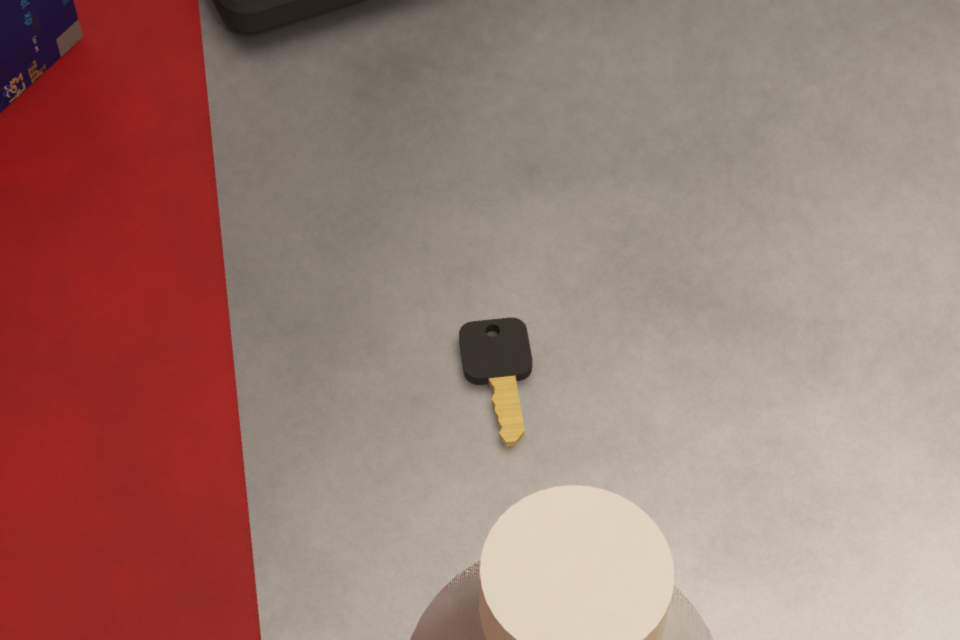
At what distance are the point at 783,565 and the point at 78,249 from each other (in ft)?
0.687

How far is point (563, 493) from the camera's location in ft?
0.917

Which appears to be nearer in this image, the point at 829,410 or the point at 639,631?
the point at 639,631

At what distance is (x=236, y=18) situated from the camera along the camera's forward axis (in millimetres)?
528

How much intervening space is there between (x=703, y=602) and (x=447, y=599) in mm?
135

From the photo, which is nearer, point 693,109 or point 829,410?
point 829,410

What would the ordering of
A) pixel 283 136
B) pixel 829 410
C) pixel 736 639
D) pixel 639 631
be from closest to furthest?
pixel 639 631 < pixel 736 639 < pixel 829 410 < pixel 283 136

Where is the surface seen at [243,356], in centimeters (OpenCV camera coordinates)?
(-6.3, 1.0, 46.7)

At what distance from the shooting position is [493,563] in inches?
10.73

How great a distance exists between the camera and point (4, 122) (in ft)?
1.687

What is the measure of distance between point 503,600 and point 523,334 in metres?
0.203

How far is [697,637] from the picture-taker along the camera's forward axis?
30.3cm

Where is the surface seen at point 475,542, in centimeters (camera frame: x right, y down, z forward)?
(-0.1, 5.5, 43.6)

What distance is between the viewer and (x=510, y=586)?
0.270 meters

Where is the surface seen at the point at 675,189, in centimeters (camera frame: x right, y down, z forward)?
(5.6, -3.7, 50.1)

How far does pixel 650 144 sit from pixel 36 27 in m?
0.181

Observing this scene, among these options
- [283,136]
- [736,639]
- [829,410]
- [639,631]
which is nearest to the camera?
[639,631]

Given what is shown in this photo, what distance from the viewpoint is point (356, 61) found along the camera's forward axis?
0.529m

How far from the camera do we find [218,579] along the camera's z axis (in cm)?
43.0

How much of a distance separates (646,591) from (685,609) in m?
0.039

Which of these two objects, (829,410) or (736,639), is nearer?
(736,639)

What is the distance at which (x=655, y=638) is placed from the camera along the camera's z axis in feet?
0.891

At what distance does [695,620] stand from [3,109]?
29.6 centimetres
